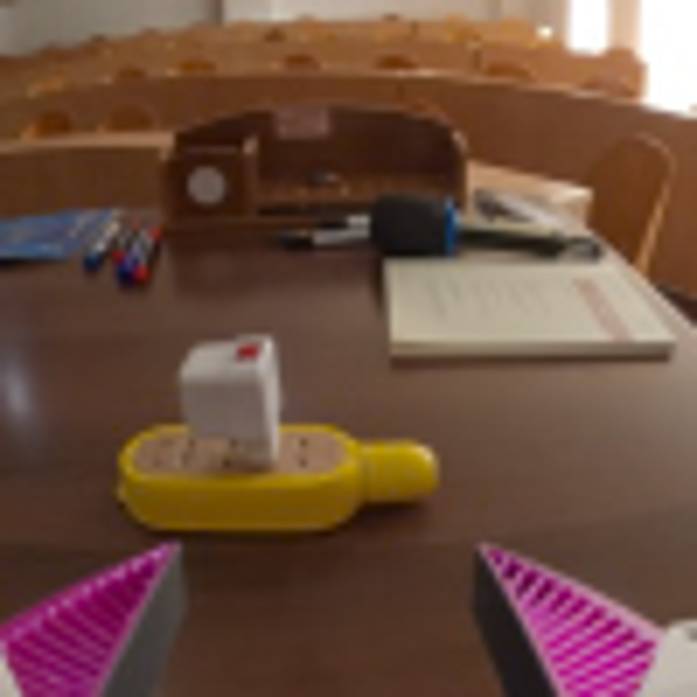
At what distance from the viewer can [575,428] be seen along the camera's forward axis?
1.347 feet

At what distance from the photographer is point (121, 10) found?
6189 mm

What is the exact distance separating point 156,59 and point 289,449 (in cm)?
543.7

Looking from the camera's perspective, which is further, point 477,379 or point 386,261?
point 386,261

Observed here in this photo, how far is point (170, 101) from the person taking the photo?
337.2 cm

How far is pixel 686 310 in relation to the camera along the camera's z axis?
249.8 cm

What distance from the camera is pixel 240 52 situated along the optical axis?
4366 millimetres

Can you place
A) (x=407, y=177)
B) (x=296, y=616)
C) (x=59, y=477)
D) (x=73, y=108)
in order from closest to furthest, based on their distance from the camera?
(x=296, y=616) → (x=59, y=477) → (x=407, y=177) → (x=73, y=108)

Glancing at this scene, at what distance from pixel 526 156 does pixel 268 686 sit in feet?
9.172

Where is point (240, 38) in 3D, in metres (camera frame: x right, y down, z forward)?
(-0.965, -2.785, 4.931)

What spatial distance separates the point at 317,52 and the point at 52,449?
4209 millimetres

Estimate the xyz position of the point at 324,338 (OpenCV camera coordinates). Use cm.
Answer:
(-2.1, -0.9, 53.5)

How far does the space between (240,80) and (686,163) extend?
2423mm

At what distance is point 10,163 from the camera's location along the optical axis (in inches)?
93.66

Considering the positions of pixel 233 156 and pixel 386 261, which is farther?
pixel 233 156

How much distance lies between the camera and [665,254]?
2499 mm

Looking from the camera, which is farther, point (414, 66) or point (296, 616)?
point (414, 66)

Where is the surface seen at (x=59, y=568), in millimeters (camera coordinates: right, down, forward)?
(-163, 126, 303)

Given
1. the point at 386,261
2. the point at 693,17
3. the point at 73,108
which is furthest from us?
the point at 693,17

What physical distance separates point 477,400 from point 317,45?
4.199 m

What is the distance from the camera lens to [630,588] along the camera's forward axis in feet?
0.936

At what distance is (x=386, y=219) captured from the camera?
0.656m

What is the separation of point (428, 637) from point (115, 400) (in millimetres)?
301
